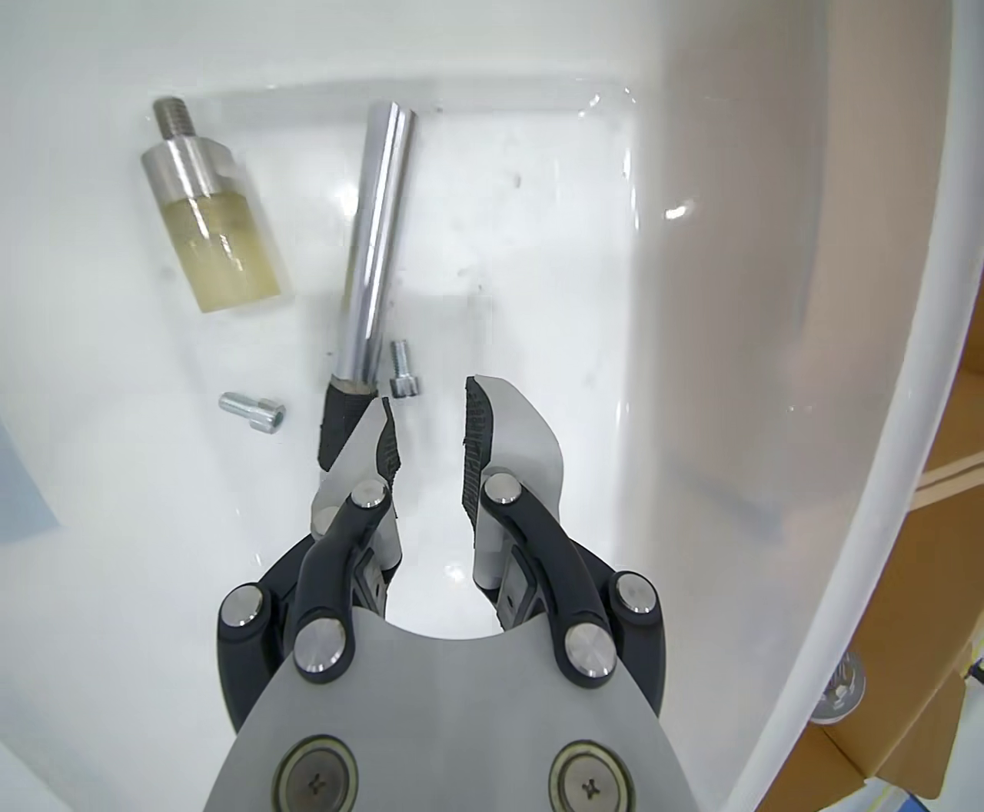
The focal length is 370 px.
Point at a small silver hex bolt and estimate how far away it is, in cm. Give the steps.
Position in the image: (404, 371)
Edges: (398, 341), (406, 398)
Apparent size = sqrt((406 - 398)^2 + (398 - 341)^2) = 58 px
Real size ≈ 2.3 cm
Depth = focal length * real size / apparent size = 370 * 2.3 / 58 = 14.7 cm
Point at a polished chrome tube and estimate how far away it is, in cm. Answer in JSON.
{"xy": [376, 245], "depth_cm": 12.8}
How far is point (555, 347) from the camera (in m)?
0.155
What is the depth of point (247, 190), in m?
0.117
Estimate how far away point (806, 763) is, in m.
0.274
